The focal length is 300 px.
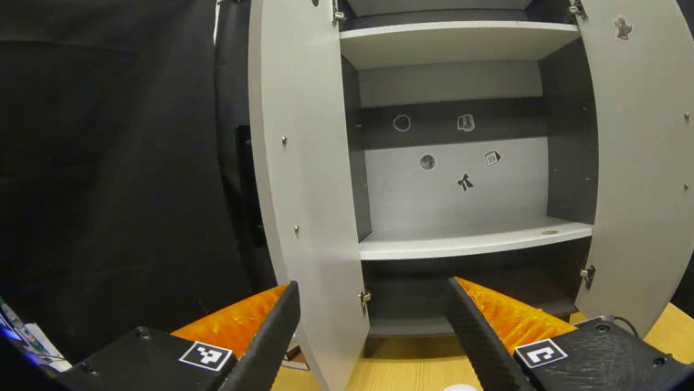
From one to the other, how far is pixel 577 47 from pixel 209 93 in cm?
109.0

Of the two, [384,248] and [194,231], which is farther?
[194,231]

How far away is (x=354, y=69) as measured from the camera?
635 millimetres

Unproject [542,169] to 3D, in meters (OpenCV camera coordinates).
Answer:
(0.498, -0.061, 0.623)

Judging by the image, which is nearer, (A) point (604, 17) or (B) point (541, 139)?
(A) point (604, 17)

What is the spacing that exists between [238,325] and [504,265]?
72.7 cm

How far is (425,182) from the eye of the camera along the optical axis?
2.291ft

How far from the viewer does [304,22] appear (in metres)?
0.285

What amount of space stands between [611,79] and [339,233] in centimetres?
48.9

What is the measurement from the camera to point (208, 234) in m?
0.923

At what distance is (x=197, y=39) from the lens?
820 millimetres

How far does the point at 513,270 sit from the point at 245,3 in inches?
55.53

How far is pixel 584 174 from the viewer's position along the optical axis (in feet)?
1.391

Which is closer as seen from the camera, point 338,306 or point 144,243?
point 338,306

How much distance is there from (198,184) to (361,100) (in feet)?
2.036

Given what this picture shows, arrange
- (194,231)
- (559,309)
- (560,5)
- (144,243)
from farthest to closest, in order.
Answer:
(194,231) > (144,243) > (559,309) > (560,5)

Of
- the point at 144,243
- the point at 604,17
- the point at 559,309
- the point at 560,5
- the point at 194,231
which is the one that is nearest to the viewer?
the point at 604,17

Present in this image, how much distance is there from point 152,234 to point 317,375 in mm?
718

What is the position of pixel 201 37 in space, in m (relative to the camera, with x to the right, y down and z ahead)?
(-0.562, -0.624, 0.830)

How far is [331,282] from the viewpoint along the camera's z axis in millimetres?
352

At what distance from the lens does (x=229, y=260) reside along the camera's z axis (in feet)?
3.264

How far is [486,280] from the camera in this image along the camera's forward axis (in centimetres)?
61.5

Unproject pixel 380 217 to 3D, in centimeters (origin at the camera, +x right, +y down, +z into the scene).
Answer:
(8.5, 6.7, 74.8)
